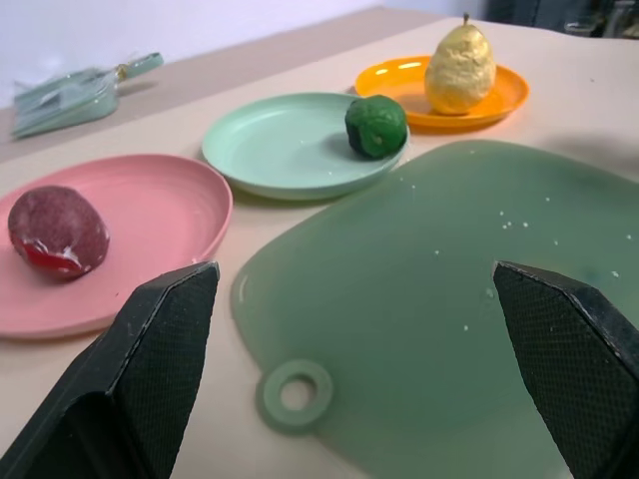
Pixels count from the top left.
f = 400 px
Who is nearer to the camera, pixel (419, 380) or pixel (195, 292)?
Pixel (195, 292)
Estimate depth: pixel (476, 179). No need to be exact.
About 33 cm
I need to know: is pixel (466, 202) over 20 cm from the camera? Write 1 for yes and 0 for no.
1
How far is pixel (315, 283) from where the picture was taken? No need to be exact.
About 25 cm
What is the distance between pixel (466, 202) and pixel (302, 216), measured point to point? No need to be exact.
About 13 cm
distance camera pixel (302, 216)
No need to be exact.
About 31 cm
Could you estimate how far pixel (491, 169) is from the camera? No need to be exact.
About 34 cm
